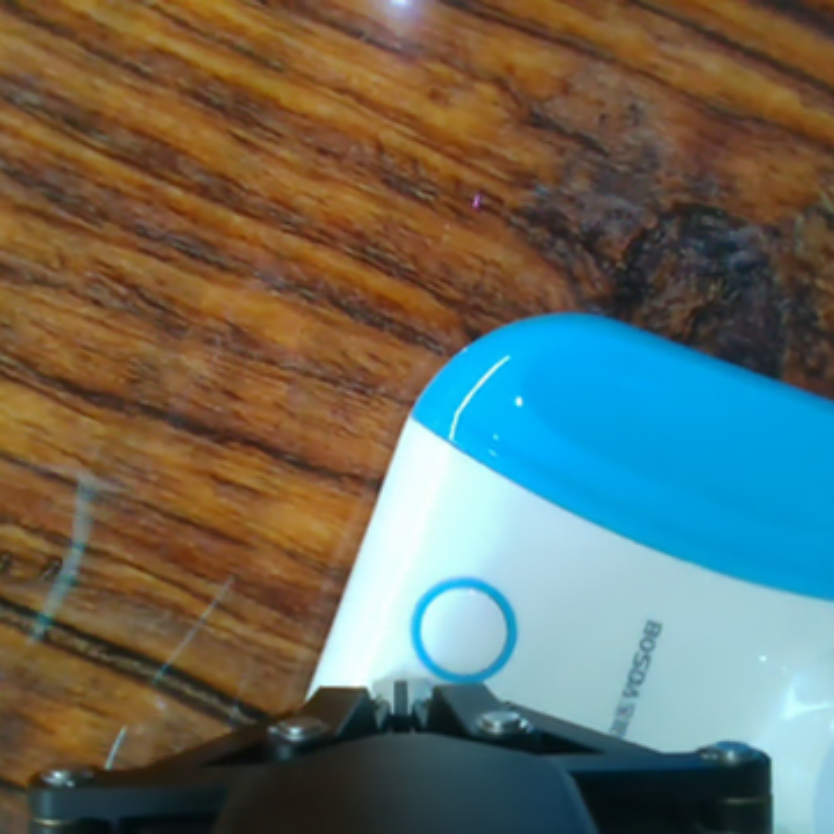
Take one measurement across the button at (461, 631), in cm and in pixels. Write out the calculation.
Real span ≈ 2.5 cm
Edges: (413, 631), (515, 631)
Span in the image = 515 - 413 = 102 px
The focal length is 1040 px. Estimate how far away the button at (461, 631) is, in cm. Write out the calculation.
Depth = focal length · real span / span in the image = 1040 · 2.5 / 102 = 25.5 cm
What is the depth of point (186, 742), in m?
0.28
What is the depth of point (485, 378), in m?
0.27
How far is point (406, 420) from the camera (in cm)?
28.4
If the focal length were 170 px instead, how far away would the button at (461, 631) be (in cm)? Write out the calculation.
Depth = focal length · real span / span in the image = 170 · 2.5 / 102 = 4.2 cm
